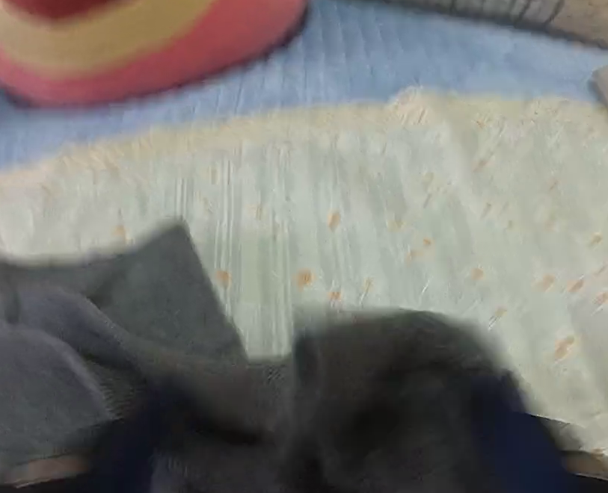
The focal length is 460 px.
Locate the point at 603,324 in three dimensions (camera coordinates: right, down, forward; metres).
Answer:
(0.132, 0.034, 0.170)

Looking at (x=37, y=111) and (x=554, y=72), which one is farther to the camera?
(x=37, y=111)

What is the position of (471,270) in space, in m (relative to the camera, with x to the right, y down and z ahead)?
(0.078, 0.011, 0.205)

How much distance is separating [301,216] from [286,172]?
0.121 feet

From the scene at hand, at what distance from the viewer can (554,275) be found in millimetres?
195

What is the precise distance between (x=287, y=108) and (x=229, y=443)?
0.236m

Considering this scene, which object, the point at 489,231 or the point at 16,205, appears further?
the point at 16,205

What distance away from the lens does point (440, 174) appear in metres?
0.247

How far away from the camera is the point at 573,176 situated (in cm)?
23.7

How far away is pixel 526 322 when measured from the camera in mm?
182

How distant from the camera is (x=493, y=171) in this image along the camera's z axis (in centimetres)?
24.5

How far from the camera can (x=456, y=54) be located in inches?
13.58

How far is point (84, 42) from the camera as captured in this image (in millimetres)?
306

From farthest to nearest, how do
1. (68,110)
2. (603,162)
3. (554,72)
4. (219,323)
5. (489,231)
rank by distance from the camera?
1. (68,110)
2. (554,72)
3. (603,162)
4. (489,231)
5. (219,323)

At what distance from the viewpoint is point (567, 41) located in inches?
13.95

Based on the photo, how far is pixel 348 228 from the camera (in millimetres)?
232

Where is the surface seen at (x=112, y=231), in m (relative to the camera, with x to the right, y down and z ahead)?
(-0.113, -0.009, 0.255)

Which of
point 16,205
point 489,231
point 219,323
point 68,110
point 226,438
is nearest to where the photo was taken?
point 226,438

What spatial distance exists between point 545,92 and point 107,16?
33.8 cm

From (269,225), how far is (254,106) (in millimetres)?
125

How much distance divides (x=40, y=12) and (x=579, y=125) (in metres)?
0.419

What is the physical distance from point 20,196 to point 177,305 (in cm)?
19.2

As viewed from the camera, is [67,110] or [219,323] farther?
[67,110]
